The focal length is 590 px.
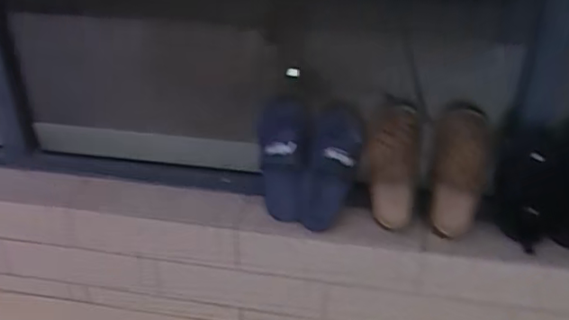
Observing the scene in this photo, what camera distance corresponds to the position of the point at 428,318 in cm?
135.1

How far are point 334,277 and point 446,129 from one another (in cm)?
42.2

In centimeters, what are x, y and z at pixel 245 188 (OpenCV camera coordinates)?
(-9.6, 6.9, 144.2)

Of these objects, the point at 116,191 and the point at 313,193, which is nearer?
the point at 313,193

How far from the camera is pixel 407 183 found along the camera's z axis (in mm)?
1269

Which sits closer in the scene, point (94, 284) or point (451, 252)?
point (451, 252)

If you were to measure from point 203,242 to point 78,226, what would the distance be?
309 mm

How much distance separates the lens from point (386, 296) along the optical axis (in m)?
1.350

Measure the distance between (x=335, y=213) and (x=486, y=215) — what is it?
321 mm

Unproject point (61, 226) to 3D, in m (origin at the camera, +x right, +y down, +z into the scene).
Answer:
(-0.537, 0.160, 1.422)

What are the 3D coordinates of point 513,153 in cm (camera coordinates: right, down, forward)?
(46.3, -1.4, 119.2)

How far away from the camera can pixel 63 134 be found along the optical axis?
5.521 feet

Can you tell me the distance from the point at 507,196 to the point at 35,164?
3.757ft

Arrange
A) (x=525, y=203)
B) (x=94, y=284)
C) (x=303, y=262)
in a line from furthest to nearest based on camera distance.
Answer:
(x=94, y=284)
(x=303, y=262)
(x=525, y=203)

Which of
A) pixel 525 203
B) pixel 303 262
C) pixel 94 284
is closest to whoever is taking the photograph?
pixel 525 203

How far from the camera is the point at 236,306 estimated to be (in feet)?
4.793

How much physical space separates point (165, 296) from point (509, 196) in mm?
853

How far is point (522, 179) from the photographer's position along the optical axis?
1.189 m

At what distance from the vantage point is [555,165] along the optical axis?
116.3 cm

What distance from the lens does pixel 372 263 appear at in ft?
4.347

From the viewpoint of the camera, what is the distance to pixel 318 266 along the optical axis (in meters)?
1.359

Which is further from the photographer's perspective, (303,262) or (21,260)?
(21,260)

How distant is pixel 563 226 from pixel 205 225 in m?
0.760
